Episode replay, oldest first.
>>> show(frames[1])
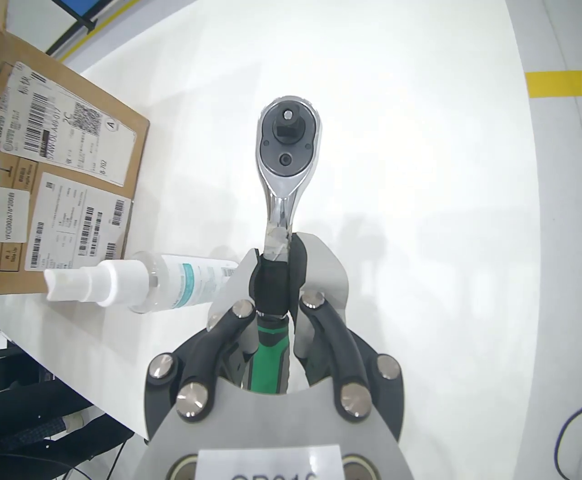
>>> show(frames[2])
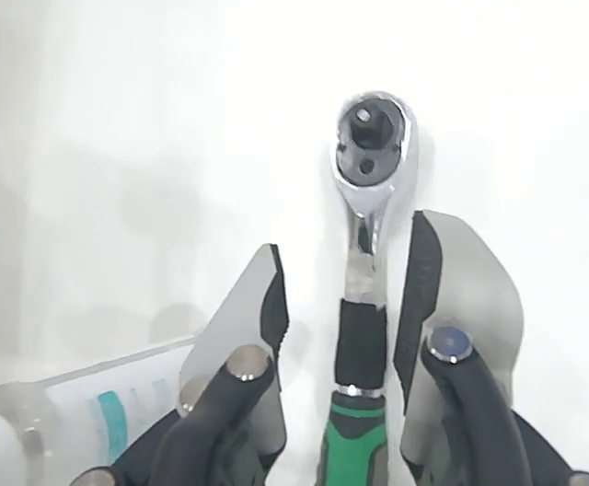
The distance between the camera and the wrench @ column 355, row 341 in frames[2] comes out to 17.3 cm.
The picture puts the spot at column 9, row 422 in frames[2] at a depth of 13.1 cm.
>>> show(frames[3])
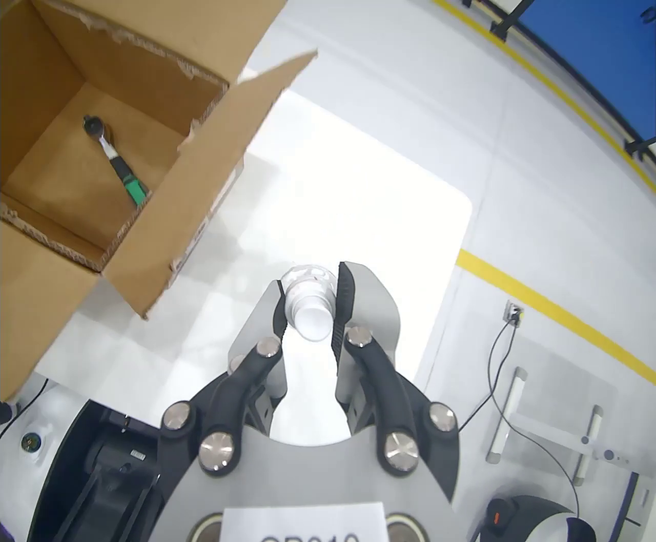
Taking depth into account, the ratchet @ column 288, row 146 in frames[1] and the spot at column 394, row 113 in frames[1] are 13.0 cm apart.
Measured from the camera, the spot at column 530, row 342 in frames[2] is 15.7 cm away.
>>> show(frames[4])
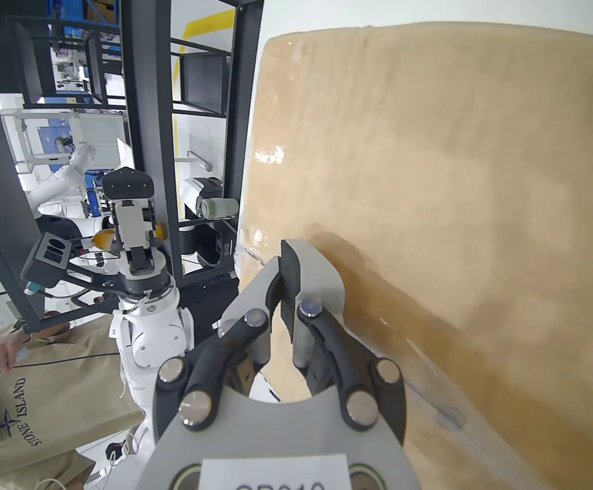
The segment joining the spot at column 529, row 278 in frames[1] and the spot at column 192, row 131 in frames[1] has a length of 34.1 cm.
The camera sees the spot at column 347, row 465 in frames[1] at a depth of 4.8 cm.
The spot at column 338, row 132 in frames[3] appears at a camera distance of 45.2 cm.
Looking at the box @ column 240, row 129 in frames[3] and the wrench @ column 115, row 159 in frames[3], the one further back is the wrench.
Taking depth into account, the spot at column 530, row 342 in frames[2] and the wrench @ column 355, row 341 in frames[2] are 6.6 cm apart.
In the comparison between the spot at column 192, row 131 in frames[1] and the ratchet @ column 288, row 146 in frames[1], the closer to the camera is the ratchet @ column 288, row 146 in frames[1].
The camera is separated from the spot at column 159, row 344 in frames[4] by 32.0 cm.
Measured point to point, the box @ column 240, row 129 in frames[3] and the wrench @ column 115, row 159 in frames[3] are 30.0 cm apart.
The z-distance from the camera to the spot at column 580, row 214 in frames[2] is 14.9 cm.
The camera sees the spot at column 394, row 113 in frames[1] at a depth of 17.5 cm.
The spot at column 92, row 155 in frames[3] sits 35.3 cm from the camera.
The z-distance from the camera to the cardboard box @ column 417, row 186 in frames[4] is 7.5 cm.
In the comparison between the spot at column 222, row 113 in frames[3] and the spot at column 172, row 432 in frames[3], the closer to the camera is the spot at column 172, row 432 in frames[3].
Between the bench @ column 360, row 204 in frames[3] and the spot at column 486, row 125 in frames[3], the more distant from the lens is the spot at column 486, row 125 in frames[3].
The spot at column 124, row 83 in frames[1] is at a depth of 33.6 cm.
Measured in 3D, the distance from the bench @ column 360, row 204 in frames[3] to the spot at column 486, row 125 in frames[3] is 156.6 cm.
